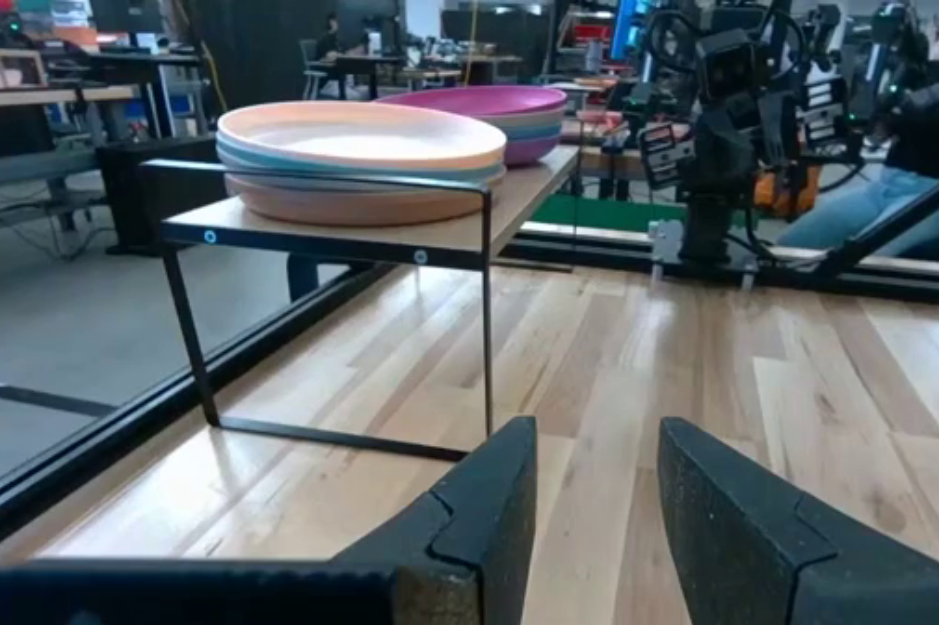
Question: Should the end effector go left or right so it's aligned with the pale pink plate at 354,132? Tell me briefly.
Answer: I'd say left.

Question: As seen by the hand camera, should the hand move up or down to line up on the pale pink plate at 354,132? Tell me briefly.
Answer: Go up to aim at the pale pink plate at 354,132.

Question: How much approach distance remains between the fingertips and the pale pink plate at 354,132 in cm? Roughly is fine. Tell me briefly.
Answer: That'd be 38 cm.

